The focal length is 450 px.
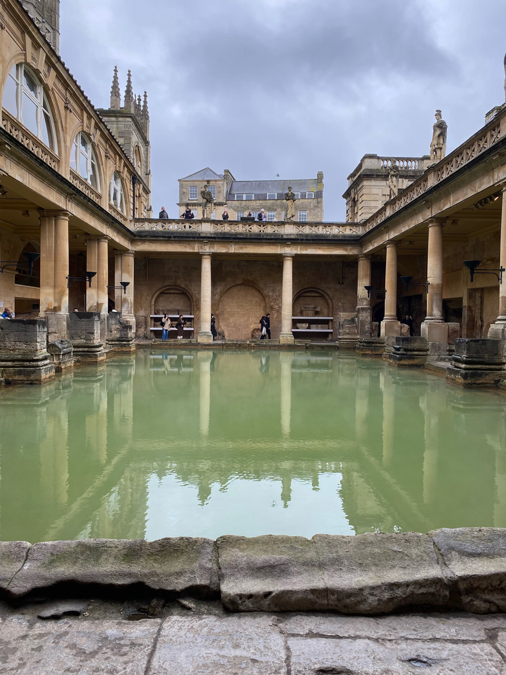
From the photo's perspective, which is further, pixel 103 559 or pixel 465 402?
pixel 465 402

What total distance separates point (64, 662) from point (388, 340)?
55.1 feet

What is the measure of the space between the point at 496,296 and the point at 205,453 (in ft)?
51.2

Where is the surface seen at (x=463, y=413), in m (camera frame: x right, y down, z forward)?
(3.30, 1.19, 7.07)

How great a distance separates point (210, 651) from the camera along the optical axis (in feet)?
6.07

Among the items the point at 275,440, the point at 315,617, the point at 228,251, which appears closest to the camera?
the point at 315,617

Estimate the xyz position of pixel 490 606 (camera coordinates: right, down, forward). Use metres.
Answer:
(1.14, 1.29, 2.16)

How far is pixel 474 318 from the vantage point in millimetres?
18281

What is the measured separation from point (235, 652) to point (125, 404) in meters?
5.90

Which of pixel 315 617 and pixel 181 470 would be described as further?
pixel 181 470

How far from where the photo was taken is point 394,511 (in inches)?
136

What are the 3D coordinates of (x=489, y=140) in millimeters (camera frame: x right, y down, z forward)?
(5491, -4569, 10453)

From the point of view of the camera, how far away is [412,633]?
2.00m

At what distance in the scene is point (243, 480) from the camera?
13.3 feet

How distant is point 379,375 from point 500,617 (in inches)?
388

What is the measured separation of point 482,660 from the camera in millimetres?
1820

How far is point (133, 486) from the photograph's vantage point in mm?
3910

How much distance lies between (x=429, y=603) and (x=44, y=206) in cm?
1410

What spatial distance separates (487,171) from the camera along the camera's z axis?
1093 cm

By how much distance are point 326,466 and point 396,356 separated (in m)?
10.3

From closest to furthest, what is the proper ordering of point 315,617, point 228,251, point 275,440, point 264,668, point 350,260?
point 264,668 < point 315,617 < point 275,440 < point 228,251 < point 350,260

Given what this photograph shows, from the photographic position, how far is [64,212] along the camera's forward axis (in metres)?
13.7

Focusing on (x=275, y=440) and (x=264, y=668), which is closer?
(x=264, y=668)
